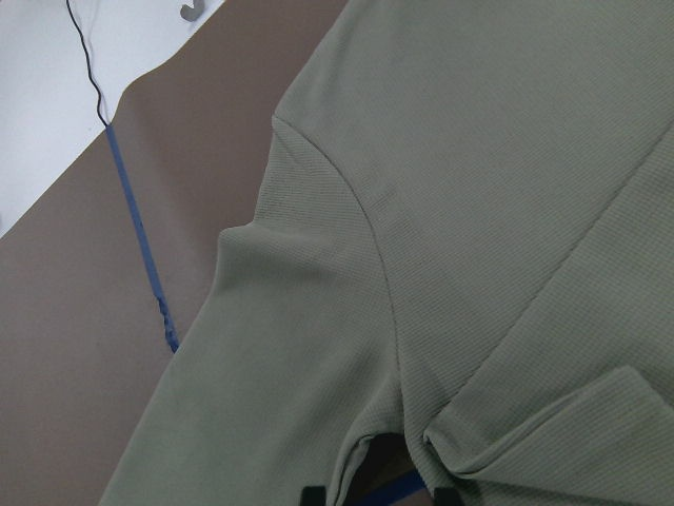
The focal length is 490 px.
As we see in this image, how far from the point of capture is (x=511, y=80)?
27.7 centimetres

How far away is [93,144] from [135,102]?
0.217 feet

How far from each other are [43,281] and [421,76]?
0.402 m

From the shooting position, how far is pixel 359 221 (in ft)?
1.006

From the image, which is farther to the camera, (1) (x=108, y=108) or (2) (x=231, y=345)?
(1) (x=108, y=108)

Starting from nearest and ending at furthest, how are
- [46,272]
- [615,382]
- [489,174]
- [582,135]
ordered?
[615,382], [582,135], [489,174], [46,272]

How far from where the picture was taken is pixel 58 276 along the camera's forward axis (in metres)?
0.462

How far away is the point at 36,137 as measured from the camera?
761 mm

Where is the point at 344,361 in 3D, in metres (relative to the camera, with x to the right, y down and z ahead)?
(0.004, 0.065, 0.291)

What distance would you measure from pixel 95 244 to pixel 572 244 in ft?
1.290

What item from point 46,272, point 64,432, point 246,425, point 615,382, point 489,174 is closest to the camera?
point 615,382

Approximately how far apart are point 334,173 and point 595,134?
15.5 centimetres

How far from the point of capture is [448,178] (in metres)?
0.283

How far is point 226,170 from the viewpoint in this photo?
37.8 cm

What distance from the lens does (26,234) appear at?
0.507 meters

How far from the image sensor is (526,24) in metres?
0.280

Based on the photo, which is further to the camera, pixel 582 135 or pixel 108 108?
pixel 108 108

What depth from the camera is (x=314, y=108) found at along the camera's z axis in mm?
346

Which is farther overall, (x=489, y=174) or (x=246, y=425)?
(x=246, y=425)

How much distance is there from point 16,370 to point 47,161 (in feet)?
1.257

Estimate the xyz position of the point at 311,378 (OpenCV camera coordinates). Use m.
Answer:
(-0.017, 0.078, 0.300)

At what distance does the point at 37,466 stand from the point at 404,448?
34.2cm

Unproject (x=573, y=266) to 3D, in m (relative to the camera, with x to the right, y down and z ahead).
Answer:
(0.115, 0.007, 0.238)
